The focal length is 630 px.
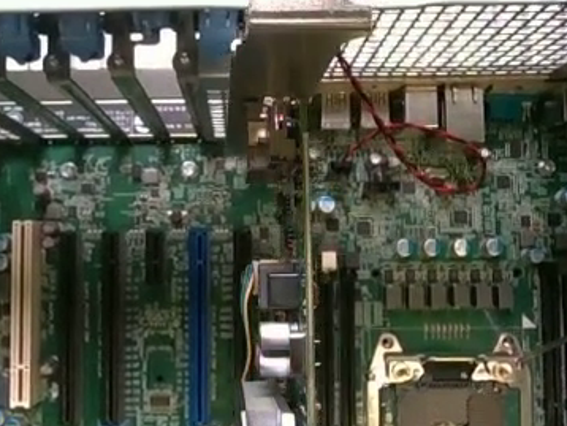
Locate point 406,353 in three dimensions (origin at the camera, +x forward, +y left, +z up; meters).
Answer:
(0.297, -0.057, -0.066)

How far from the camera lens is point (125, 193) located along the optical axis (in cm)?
29.7

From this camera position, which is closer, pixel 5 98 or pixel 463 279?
pixel 5 98

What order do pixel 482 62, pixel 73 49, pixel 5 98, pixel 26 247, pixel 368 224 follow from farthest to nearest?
1. pixel 368 224
2. pixel 26 247
3. pixel 482 62
4. pixel 5 98
5. pixel 73 49

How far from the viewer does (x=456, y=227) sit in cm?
30.6

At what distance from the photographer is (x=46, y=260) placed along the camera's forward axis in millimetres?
290

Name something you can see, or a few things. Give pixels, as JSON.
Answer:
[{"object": "gpu", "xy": [292, 67]}]

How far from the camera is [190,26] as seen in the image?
190mm

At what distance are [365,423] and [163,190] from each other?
0.476 ft

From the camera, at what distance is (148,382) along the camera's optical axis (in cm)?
29.1

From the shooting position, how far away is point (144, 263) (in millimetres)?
295

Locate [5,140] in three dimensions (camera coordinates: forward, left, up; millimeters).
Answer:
(285, 132, 35)

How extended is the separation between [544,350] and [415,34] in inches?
5.90

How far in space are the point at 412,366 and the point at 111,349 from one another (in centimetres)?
14.0

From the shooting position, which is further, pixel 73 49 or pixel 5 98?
pixel 5 98

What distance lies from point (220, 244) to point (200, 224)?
0.046ft

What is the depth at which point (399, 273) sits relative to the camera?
302mm

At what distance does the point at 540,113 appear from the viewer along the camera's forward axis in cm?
30.9
